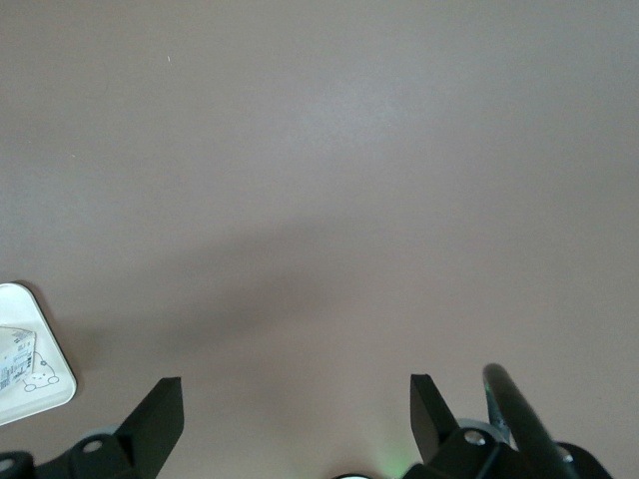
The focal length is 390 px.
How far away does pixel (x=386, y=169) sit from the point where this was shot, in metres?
0.593 metres.
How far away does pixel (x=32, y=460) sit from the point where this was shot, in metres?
0.103 metres.
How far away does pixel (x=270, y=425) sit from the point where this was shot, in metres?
0.672 metres.
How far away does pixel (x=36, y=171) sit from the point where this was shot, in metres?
0.575 metres.
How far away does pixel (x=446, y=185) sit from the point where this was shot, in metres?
0.602 metres.
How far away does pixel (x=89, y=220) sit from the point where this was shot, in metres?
0.591 metres.
